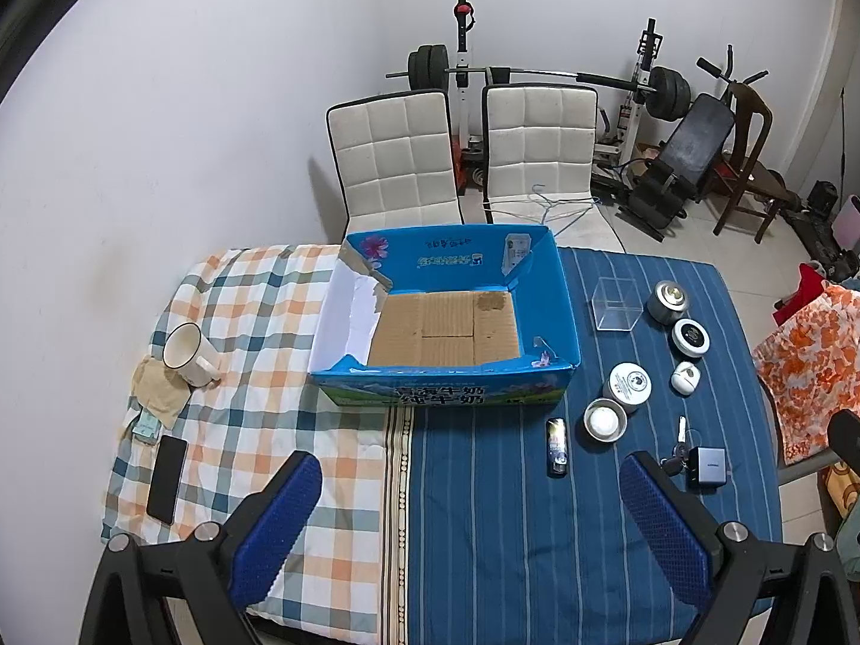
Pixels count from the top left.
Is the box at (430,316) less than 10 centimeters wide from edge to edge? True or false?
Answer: False.
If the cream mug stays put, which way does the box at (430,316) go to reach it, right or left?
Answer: Left.
